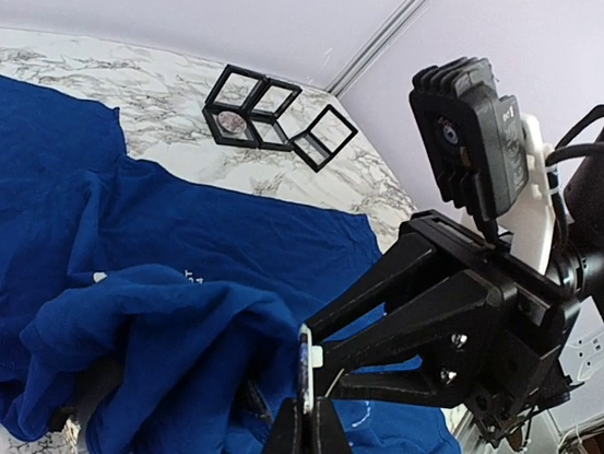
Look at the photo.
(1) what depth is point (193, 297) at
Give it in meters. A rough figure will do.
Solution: Close to 0.12 m.
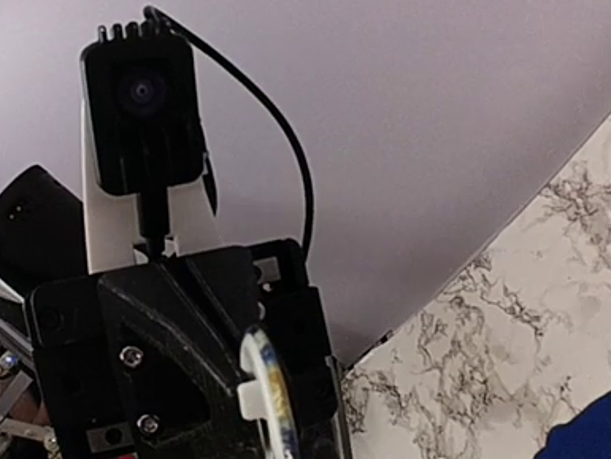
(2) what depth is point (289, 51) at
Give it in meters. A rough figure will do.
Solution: Close to 0.62 m.
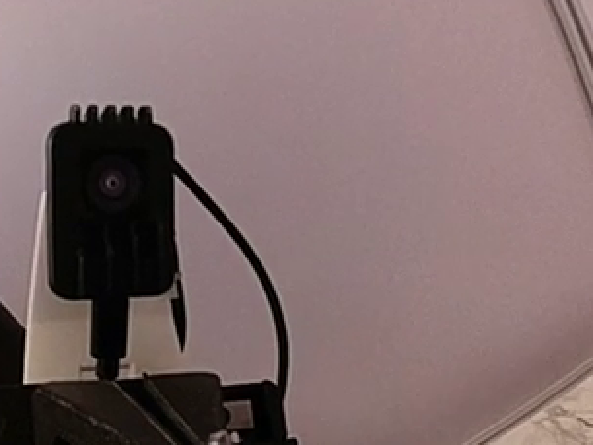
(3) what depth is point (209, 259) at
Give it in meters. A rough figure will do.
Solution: Close to 0.66 m.
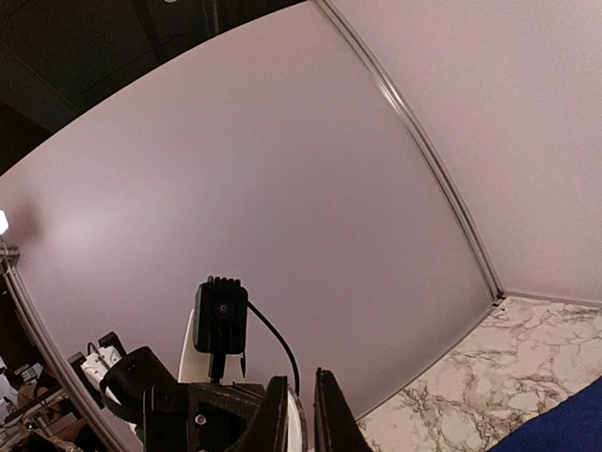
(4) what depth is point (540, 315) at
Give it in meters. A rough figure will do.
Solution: Close to 0.52 m.
